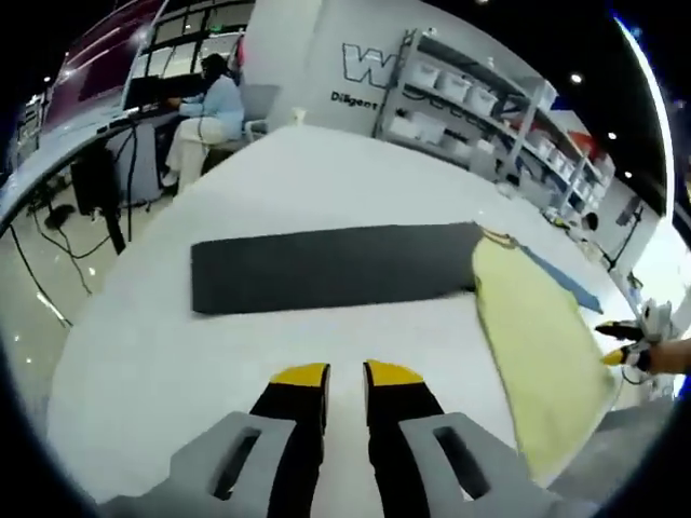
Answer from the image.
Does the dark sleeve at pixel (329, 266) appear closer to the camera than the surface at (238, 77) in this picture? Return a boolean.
true

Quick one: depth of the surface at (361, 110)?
Close to 218.8cm.

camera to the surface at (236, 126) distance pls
Looks like 143.8cm.

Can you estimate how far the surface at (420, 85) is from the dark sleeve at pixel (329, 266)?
Straight line: 213.6cm.

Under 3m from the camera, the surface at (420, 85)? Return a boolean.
true

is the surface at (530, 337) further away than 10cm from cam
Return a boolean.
true

